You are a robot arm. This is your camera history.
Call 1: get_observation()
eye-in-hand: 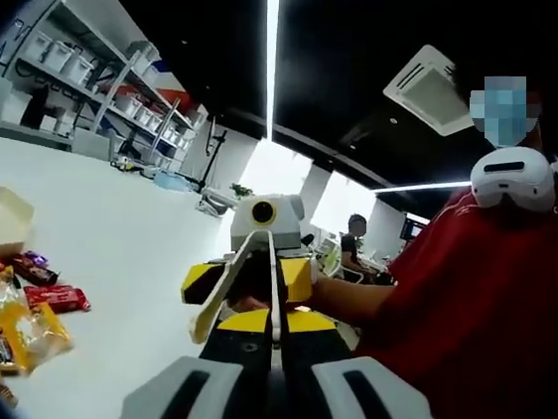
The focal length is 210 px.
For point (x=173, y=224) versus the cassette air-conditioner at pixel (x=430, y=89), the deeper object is the cassette air-conditioner at pixel (x=430, y=89).
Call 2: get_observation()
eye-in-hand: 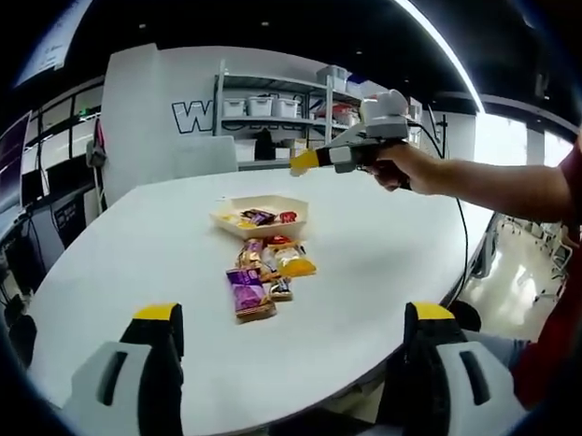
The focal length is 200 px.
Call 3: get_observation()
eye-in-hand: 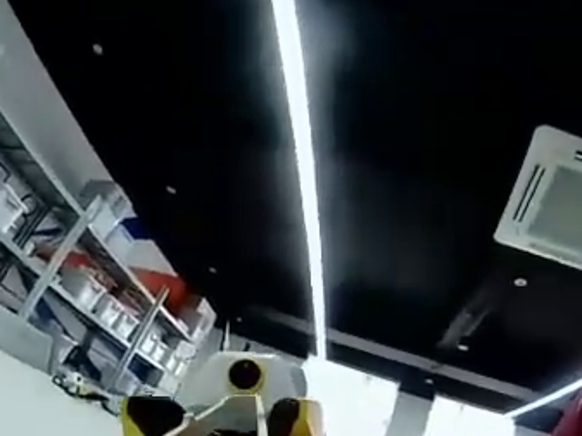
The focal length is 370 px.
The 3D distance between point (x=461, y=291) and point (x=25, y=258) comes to 3.61 m.
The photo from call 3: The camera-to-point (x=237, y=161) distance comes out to 2.87 m.
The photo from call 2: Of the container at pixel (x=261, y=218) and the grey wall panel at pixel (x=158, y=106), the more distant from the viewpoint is the grey wall panel.
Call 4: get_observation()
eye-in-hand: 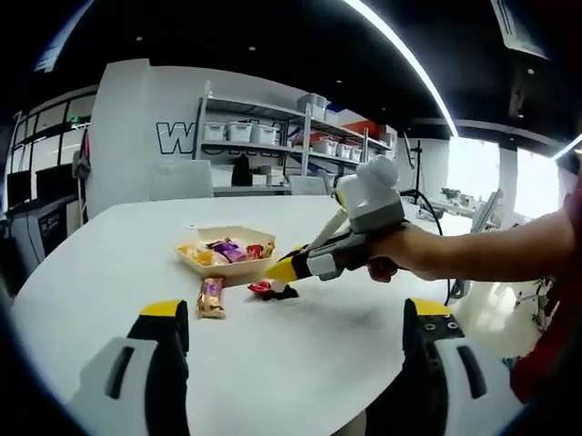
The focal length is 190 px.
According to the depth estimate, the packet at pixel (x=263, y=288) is 0.26 m from the camera.
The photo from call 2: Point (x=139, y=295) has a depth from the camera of 0.19 m.
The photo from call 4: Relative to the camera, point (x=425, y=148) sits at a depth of 4.35 m.
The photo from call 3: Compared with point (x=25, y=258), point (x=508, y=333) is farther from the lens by 1.23 m.
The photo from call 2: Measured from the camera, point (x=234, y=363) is 0.13 m away.
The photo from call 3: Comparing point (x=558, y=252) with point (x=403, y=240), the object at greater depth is point (x=403, y=240).
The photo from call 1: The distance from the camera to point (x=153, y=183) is 1.24 m.
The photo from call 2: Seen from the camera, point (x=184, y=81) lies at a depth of 1.93 m.
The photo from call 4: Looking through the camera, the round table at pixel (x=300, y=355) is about 0.16 m away.
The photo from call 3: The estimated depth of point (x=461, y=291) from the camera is 3.08 m.
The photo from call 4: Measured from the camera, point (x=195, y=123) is 2.25 m away.
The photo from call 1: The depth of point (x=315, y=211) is 5.35 m.
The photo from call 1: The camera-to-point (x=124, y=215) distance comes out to 0.46 m.
